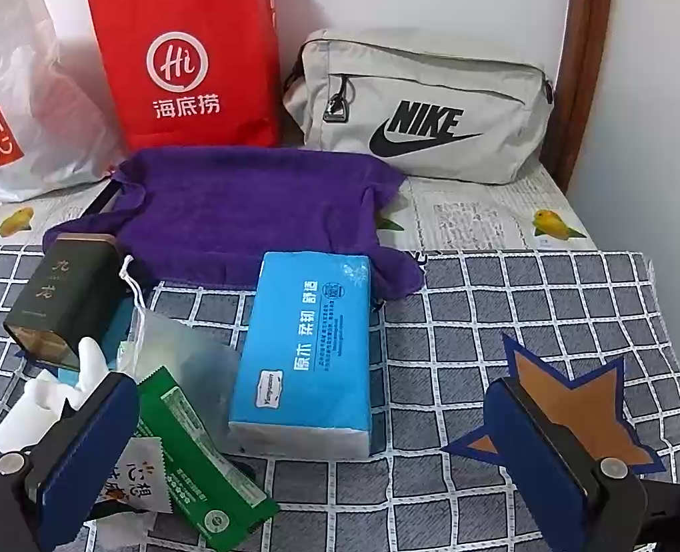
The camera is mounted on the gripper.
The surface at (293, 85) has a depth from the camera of 53 cm.
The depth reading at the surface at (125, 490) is 21 cm.
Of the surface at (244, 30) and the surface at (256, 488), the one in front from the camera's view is the surface at (256, 488).
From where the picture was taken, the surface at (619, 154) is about 53 cm away.
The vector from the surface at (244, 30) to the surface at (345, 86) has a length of 15 cm.
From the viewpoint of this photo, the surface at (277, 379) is 26 cm away.
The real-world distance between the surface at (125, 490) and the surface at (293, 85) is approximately 52 cm.
